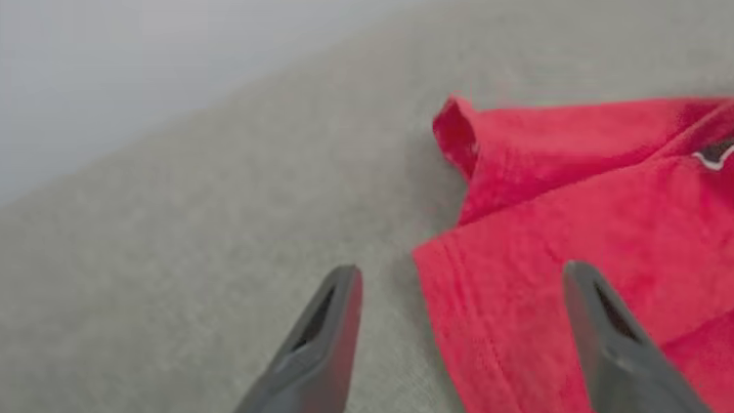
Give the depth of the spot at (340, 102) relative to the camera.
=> about 9.9 in
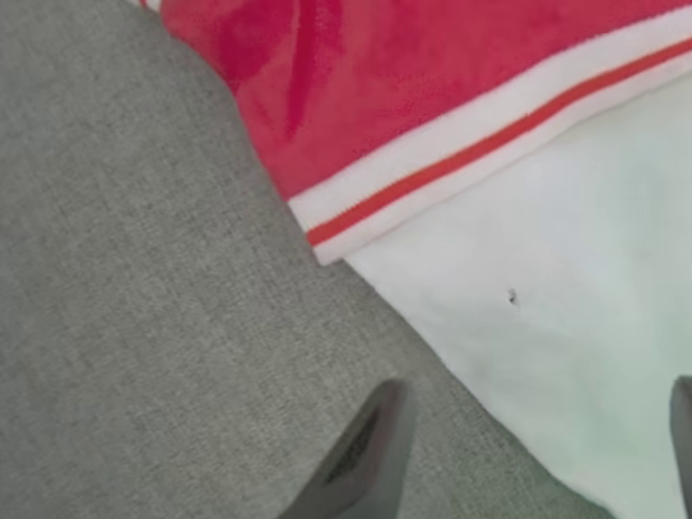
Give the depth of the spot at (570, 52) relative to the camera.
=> about 5.5 in
